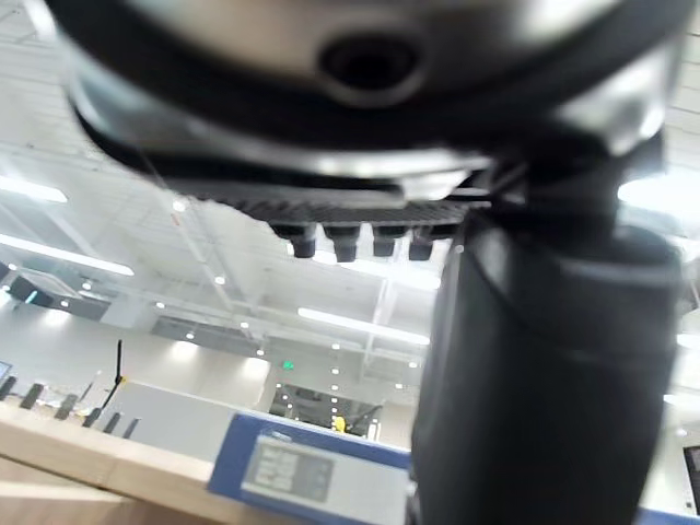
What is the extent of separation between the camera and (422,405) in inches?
2.51

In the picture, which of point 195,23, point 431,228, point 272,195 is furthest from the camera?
point 431,228

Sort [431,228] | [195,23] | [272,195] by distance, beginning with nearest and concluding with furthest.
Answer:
[195,23] → [272,195] → [431,228]

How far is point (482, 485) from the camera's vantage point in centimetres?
5.0

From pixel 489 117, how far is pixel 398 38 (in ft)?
0.051

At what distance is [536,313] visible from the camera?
45 millimetres

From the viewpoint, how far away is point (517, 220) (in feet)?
0.163

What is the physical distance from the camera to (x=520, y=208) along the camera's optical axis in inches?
2.00

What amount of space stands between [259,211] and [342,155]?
2.5cm

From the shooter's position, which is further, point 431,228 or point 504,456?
point 431,228

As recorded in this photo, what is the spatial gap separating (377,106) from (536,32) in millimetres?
21

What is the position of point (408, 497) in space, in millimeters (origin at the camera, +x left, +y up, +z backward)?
(-10, -48, -74)

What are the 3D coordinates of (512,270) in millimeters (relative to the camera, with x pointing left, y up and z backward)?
(-21, 2, -47)

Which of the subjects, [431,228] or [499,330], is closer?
[499,330]

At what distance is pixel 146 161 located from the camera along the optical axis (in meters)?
0.051

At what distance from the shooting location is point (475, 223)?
5.4cm

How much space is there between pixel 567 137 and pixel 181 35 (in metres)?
0.053

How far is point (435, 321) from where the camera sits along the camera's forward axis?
0.061 metres

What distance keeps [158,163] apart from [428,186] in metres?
0.045

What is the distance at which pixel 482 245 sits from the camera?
50 mm

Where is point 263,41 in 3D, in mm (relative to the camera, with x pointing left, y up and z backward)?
(13, 31, -40)

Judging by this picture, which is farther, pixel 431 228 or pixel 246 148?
pixel 431 228
